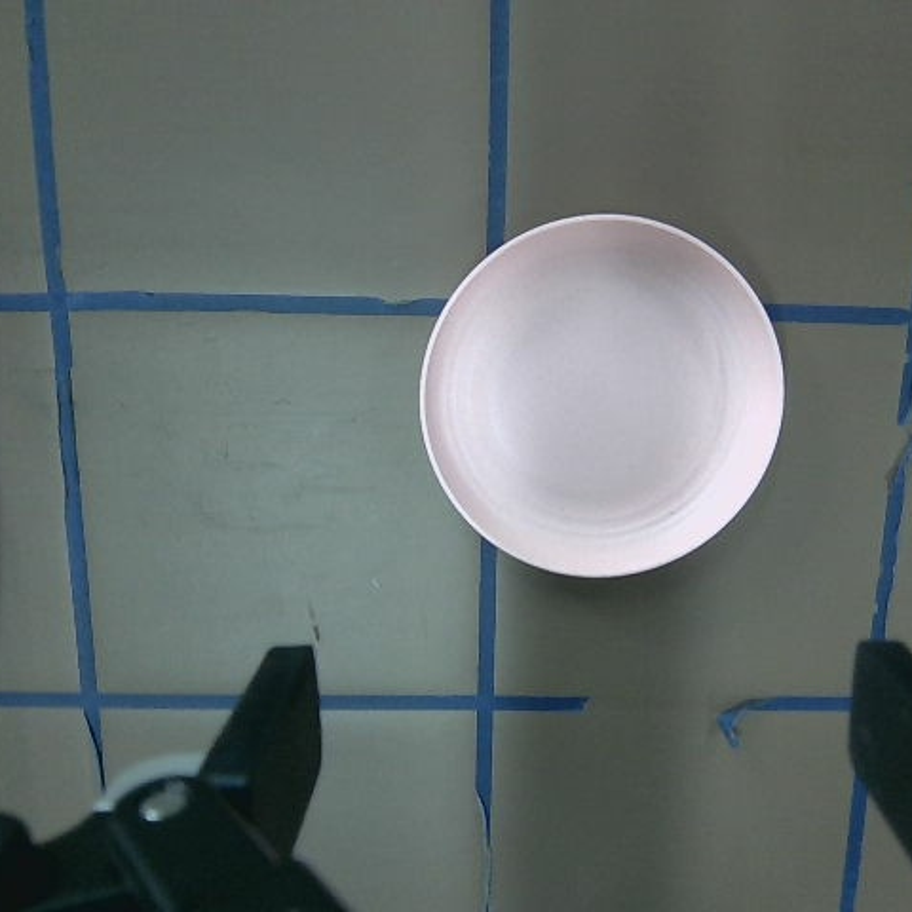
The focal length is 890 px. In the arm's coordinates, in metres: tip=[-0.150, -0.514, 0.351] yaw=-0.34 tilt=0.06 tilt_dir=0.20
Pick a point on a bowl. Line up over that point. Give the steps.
Bowl: pixel (603, 379)
Spot straight below the gripper: (524, 411)
Gap right in the image ≈ 0.045 m
Gap up in the image ≈ 0.018 m
Image right, in the arm's axes = (cos(yaw), sin(yaw)) = (cos(-0.34), sin(-0.34)) = (0.943, -0.333)
Image up, in the arm's axes = (-sin(yaw), cos(yaw)) = (0.333, 0.943)
Move = gap right × image right + gap up × image up = 0.045 × (0.943, -0.333) + 0.018 × (0.333, 0.943) = (0.048, 0.002) m
Target = tip + move = (-0.150, -0.514) + (0.048, 0.002) = (-0.102, -0.512) m
Distance to move = √(0.048² + 0.002²) = 0.048 m
Lined up before moving (within 0.02 m)? 0.048 ≥ 0.02, so no
